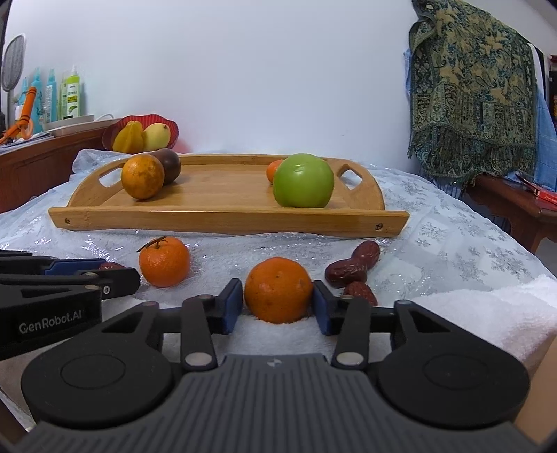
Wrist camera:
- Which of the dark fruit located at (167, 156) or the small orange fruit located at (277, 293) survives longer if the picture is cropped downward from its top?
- the small orange fruit
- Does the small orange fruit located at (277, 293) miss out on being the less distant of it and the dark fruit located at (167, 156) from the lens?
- no
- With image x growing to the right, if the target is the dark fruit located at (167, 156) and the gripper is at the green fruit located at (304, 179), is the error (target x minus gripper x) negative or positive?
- negative
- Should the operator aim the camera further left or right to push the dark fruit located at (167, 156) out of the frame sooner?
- right
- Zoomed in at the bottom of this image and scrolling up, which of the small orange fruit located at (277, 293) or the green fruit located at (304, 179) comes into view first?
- the small orange fruit
